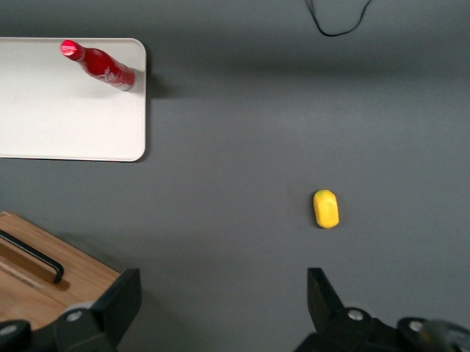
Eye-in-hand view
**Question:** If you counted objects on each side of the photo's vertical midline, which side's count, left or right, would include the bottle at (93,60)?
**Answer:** left

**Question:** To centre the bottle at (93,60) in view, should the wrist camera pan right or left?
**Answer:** left

